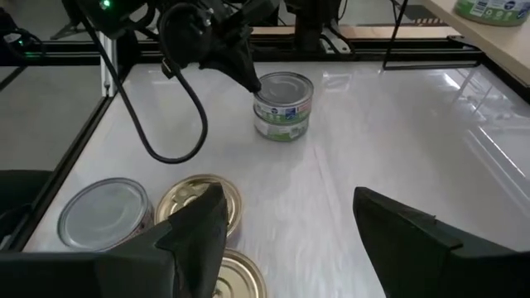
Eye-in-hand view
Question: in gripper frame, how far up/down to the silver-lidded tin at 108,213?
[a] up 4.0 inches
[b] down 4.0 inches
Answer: [b] down 4.0 inches

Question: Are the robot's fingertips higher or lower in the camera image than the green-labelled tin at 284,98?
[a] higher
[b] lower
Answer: [b] lower

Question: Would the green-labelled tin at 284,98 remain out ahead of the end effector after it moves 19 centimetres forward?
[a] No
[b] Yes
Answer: [b] Yes

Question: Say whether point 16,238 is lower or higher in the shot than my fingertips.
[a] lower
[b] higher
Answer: [a] lower

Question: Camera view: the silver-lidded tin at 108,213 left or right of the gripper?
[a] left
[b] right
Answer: [a] left

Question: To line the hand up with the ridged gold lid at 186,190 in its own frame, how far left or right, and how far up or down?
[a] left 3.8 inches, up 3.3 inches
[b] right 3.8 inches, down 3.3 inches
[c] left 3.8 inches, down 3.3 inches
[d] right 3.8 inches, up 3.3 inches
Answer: [c] left 3.8 inches, down 3.3 inches

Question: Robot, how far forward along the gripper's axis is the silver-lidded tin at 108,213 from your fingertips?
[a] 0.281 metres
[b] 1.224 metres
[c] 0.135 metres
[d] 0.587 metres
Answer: [c] 0.135 metres

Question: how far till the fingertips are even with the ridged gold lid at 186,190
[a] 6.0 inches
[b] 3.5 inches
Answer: [a] 6.0 inches

